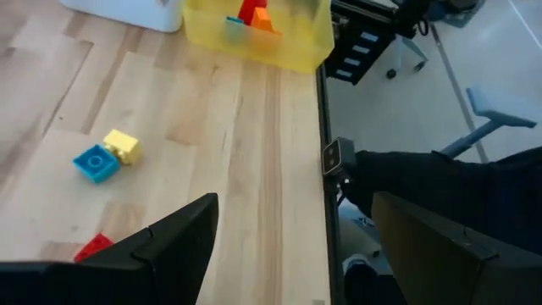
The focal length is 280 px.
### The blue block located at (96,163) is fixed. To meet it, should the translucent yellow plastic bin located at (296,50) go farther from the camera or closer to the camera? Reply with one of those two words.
Closer

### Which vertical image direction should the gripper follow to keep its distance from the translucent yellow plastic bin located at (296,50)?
Down

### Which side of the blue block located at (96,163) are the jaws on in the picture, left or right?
Right

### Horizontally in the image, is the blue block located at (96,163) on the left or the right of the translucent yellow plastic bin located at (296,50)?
Left

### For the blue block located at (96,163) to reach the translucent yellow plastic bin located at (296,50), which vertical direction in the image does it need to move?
Up

